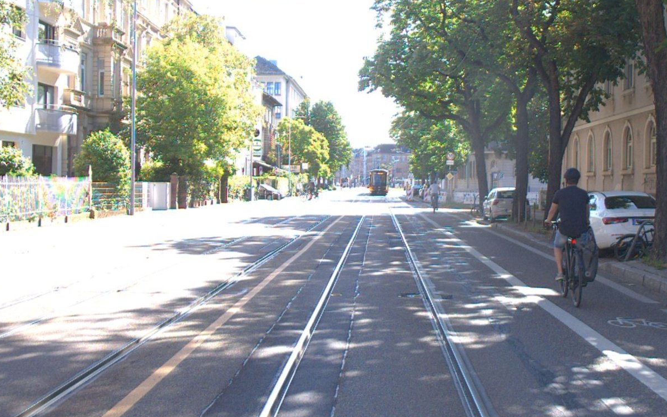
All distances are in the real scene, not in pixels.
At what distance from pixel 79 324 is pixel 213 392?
3.59m

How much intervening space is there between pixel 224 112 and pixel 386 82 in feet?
33.2

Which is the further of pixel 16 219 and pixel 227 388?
pixel 16 219

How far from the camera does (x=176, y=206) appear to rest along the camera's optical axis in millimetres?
45873

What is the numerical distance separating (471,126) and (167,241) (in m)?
26.7

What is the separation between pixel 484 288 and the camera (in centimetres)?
1376

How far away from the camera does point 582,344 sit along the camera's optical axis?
8931 mm

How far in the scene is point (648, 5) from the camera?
653 inches

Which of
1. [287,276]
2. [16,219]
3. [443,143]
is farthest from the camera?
[443,143]

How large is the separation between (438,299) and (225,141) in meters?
39.7

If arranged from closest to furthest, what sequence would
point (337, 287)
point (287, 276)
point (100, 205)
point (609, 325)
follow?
point (609, 325)
point (337, 287)
point (287, 276)
point (100, 205)

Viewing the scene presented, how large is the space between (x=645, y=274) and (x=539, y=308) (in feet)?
15.8

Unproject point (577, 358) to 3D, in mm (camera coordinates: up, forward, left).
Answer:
(-1307, 8193, -2229)

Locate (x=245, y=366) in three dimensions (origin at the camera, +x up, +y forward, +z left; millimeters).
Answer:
(-1278, 7700, 746)

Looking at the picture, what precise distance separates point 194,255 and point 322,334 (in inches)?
401

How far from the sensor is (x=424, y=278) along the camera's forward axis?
50.4 ft

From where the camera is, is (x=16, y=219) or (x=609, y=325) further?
(x=16, y=219)

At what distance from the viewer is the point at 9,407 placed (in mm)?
6377

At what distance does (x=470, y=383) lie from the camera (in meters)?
7.19

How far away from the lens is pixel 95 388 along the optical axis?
6.90m

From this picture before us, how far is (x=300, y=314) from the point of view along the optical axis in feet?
35.6

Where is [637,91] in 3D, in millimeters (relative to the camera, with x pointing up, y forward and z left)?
(4214, 33700, -11525)

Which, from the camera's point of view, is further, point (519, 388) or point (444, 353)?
point (444, 353)
